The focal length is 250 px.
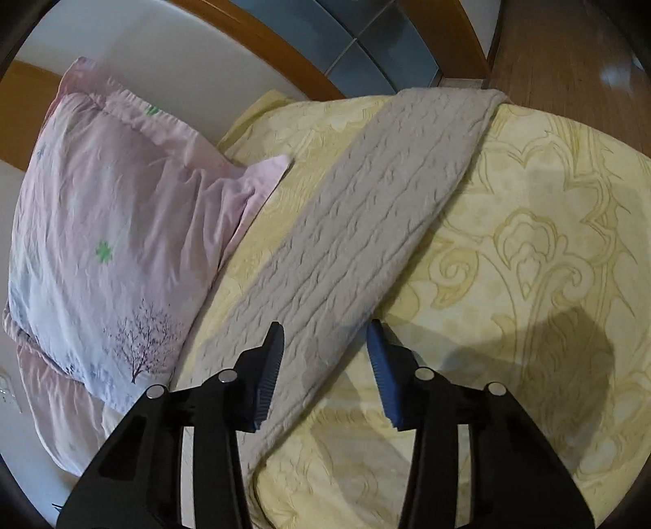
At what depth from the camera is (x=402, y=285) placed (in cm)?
11.8

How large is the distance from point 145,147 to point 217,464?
0.929ft

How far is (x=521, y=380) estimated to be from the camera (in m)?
0.067

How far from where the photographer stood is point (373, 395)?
0.350 feet

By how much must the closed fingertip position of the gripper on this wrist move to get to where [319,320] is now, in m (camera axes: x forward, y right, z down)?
(0.014, -0.005, -0.004)

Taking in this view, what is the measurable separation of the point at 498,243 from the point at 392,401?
0.079 m

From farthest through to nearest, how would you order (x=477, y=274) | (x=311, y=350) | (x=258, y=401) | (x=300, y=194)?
(x=300, y=194) → (x=311, y=350) → (x=477, y=274) → (x=258, y=401)

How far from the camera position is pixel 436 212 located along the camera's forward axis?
114mm

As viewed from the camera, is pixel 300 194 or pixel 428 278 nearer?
pixel 428 278

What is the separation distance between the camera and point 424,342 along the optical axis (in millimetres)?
101

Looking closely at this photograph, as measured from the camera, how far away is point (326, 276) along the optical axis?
0.150 m

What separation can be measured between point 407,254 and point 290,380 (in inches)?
3.98

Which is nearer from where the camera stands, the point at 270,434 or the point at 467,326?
the point at 467,326

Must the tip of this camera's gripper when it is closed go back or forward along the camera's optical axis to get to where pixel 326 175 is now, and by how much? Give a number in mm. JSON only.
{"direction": "forward", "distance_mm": 47}

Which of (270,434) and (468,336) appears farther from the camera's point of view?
(270,434)

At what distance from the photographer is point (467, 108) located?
0.112 metres

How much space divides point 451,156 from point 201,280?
0.237m

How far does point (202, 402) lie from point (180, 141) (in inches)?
10.41

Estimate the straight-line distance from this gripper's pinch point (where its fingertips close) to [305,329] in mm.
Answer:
23

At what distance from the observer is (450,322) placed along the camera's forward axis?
0.096 metres

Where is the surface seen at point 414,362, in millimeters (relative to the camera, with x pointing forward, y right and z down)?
(82, 33, 36)

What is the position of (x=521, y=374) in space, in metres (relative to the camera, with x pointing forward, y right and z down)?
(0.068, 0.077, 0.043)

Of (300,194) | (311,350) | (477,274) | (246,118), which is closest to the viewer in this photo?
(477,274)

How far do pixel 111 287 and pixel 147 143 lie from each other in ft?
0.510

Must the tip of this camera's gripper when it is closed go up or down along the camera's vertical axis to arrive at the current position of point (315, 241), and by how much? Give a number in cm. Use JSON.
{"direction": "up", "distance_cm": 5.2}

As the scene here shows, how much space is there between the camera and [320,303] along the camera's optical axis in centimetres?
14.7

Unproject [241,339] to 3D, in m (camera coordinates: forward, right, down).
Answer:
(0.183, -0.066, 0.060)
